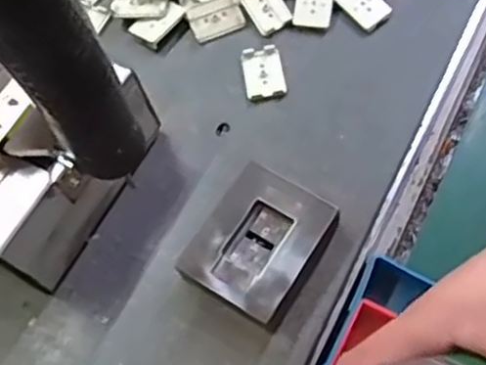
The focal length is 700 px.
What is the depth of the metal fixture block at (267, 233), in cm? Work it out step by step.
Edges: (296, 184), (222, 299)
True size: about 8.4 cm
Size in the image = sqrt((296 - 222)^2 + (299 - 184)^2) = 137 px
Distance from the camera = focal length * true size / size in the image = 700 * 8.4 / 137 = 42.9 cm
